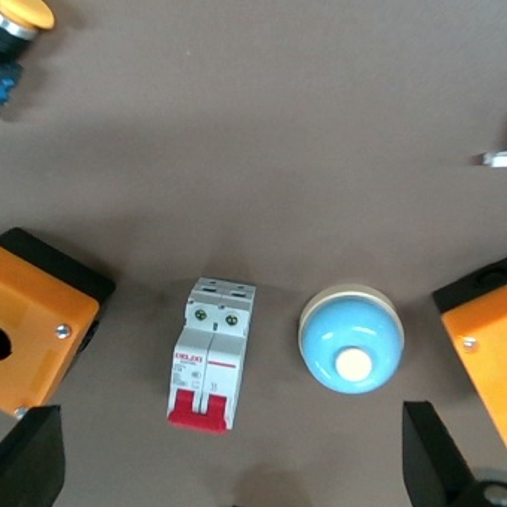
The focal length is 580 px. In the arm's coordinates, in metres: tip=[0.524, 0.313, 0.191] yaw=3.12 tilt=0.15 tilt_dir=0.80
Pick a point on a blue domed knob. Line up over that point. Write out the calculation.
Blue domed knob: at (351, 328)
Spot straight below the gripper: (281, 231)
Gap right in the picture ≈ 0.041 m
Gap up in the picture ≈ -0.046 m
Picture right, in the arm's axes = (cos(yaw), sin(yaw)) = (cos(3.12), sin(3.12)) = (-1.000, 0.022)
Picture up, in the arm's axes = (-sin(yaw), cos(yaw)) = (-0.022, -1.000)
Move = gap right × picture right + gap up × picture up = 0.041 × (-1.000, 0.022) + (-0.046) × (-0.022, -1.000) = (-0.040, 0.047) m
New position = tip + move = (0.524, 0.313) + (-0.040, 0.047) = (0.484, 0.360) m
Distance to move = √((-0.040)² + 0.047²) = 0.062 m
Lined up to begin with (within 0.02 m)? 0.062 ≥ 0.02, so no
